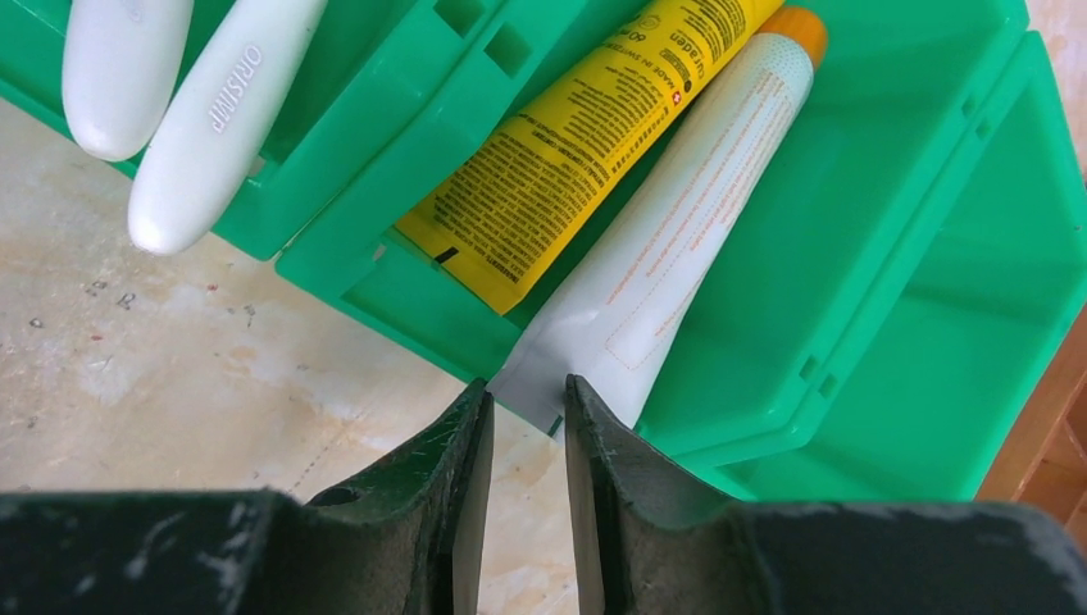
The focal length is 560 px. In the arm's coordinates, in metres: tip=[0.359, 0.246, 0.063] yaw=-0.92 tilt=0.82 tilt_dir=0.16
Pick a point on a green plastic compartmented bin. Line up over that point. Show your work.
Green plastic compartmented bin: at (888, 301)
Where the gripper would land: (529, 387)
Offset right in the picture ≈ 0.093 m
Offset up in the picture ≈ 0.022 m
Picture right, in the arm's axes = (cos(yaw), sin(yaw)) = (cos(-0.92), sin(-0.92)) = (0.606, -0.796)
Picture up, in the arm's axes = (-sin(yaw), cos(yaw)) = (0.796, 0.606)
Move = offset right * picture right + offset up * picture up = 0.093 * (0.606, -0.796) + 0.022 * (0.796, 0.606) = (0.074, -0.061) m
Target = tip + move = (0.359, 0.246) + (0.074, -0.061) = (0.433, 0.185) m
Distance to move = sqrt(0.074^2 + (-0.061)^2) = 0.096 m
Already lined up (within 0.02 m)? 0.096 >= 0.02, so no
